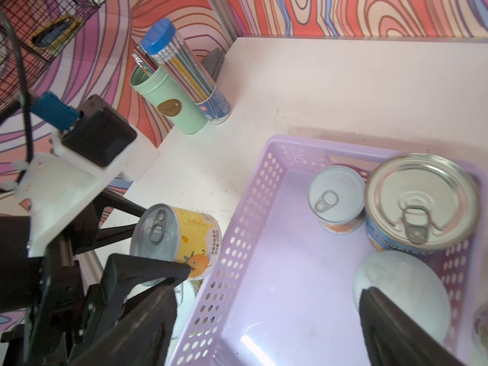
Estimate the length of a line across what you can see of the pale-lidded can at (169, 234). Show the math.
True size: about 9.4 cm
Edges: (138, 221), (218, 255)
Size in pixels = sqrt((218 - 138)^2 + (255 - 221)^2) = 87 px
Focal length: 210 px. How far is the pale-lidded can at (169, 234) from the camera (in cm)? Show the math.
Depth = focal length * true size / size in pixels = 210 * 9.4 / 87 = 22.7 cm
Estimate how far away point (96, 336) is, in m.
0.139
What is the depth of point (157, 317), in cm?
8.3
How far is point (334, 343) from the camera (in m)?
0.255
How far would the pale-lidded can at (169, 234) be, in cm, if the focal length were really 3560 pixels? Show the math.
Depth = focal length * true size / size in pixels = 3560 * 9.4 / 87 = 384.6 cm
